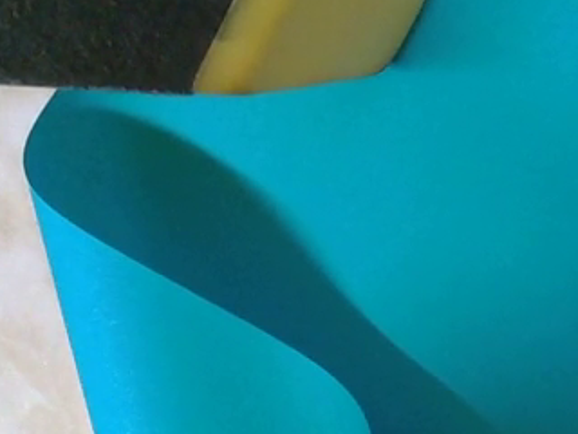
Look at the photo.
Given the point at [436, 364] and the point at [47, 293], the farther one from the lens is the point at [47, 293].
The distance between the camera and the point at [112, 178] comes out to one hundred twenty millimetres.
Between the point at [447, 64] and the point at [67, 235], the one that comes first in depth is the point at [447, 64].
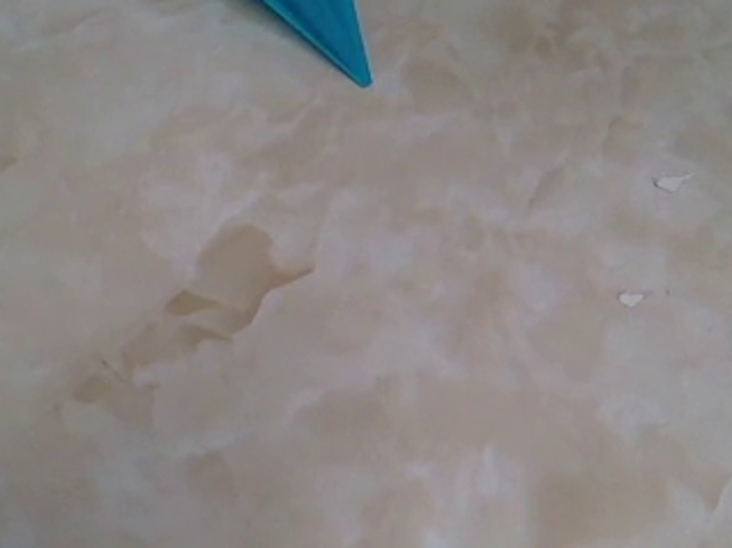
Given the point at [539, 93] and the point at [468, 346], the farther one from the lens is the point at [539, 93].
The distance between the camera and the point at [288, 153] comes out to two hundred ninety-one millimetres.
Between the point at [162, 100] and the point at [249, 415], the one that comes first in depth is the point at [249, 415].
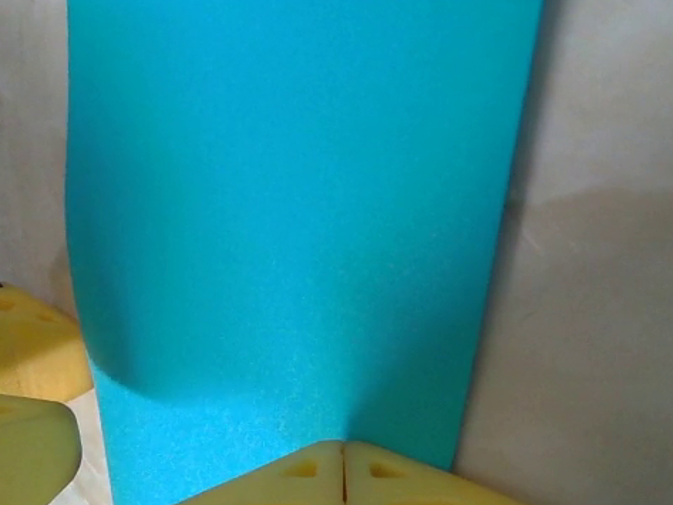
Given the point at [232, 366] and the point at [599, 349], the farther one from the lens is the point at [232, 366].
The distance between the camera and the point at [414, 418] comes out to eighty-one millimetres.
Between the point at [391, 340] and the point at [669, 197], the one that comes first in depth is the point at [669, 197].
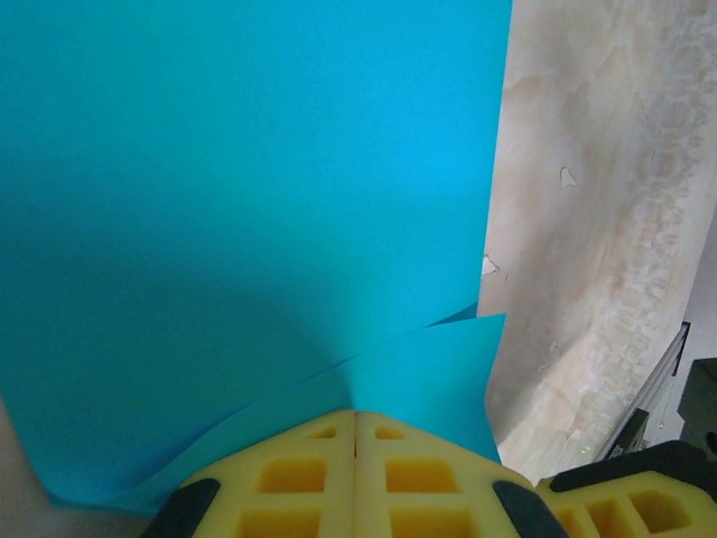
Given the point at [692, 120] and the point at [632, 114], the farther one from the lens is the point at [692, 120].
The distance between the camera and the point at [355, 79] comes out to seventy-one millimetres.
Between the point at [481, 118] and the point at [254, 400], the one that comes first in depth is the point at [254, 400].
